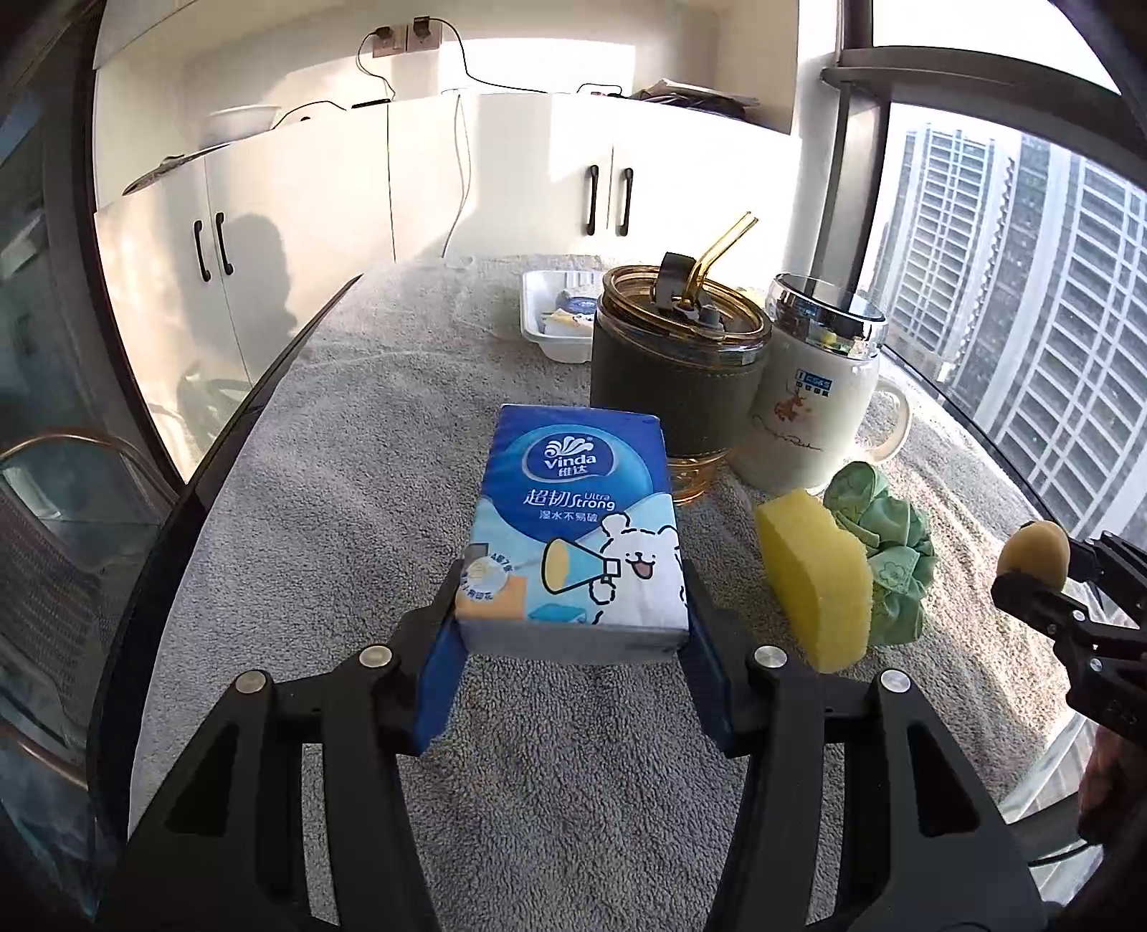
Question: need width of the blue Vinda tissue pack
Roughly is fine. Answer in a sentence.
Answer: I'd say 2 in.

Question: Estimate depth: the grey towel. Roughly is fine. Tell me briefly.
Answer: About 5 in from the camera.

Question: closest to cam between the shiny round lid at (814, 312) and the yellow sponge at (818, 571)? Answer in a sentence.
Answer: I'd say the yellow sponge.

